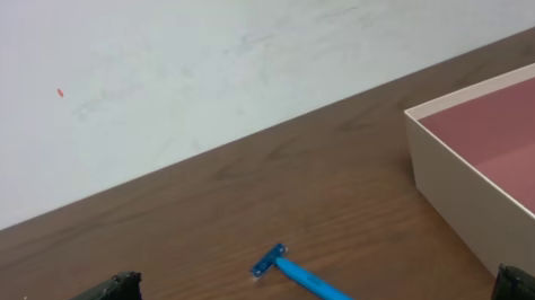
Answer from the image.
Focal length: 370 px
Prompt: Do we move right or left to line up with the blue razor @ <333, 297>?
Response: Right.

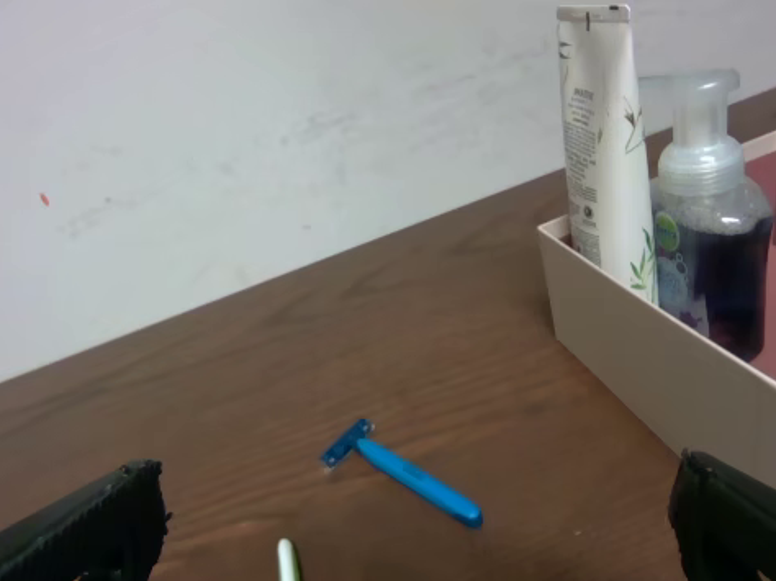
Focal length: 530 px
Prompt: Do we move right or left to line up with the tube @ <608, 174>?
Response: Right.

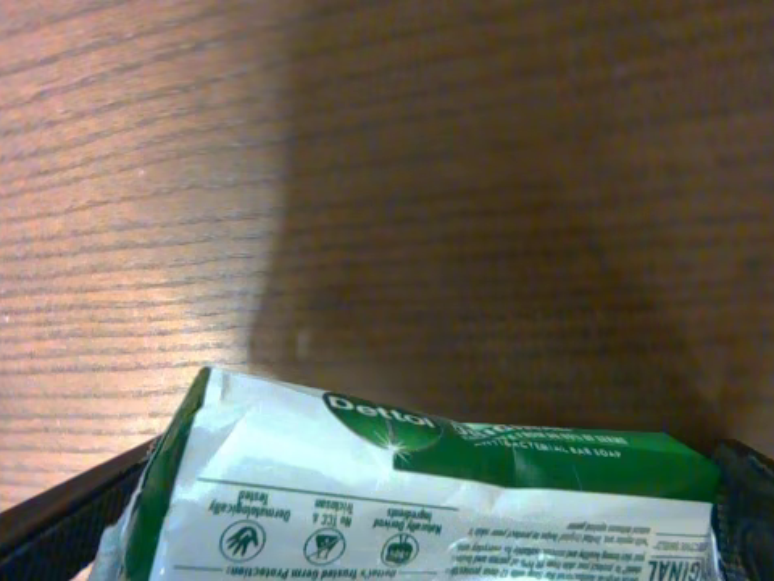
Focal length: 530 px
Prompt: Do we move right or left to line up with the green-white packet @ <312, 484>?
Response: Left.

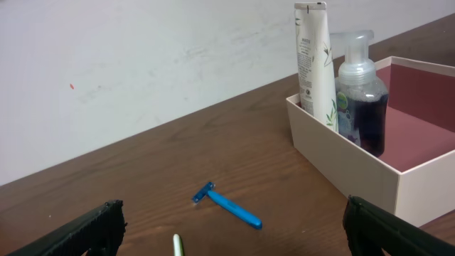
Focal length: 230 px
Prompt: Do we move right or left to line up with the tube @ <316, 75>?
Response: Right.

